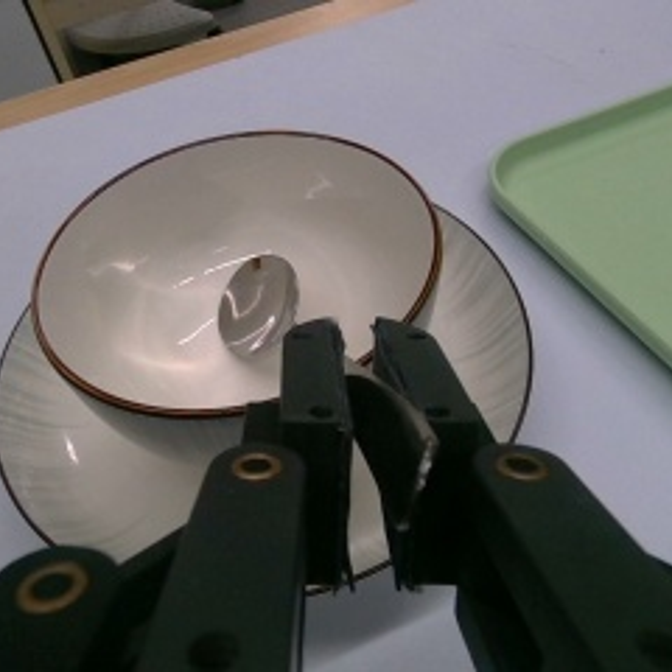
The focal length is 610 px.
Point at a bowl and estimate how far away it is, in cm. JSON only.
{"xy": [289, 194], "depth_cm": 20.9}
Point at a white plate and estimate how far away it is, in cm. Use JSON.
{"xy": [99, 463], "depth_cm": 19.8}
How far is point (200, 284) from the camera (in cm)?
21.3
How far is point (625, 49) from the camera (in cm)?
35.3
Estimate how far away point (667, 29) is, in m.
0.361
